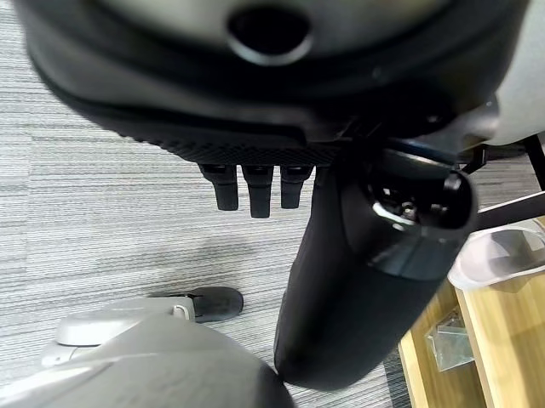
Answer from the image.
The range from the camera to the spot at (24, 236) is 18 in.
Between the spot at (106, 245) and the spot at (513, 290), the one lying at greater depth is the spot at (106, 245).
Of the spot at (243, 310) and the spot at (124, 384), the one nearer the lens is the spot at (124, 384).
The camera is separated from the spot at (72, 135) by 20 in.
The distance between the lens and the spot at (180, 238) is 21 in.
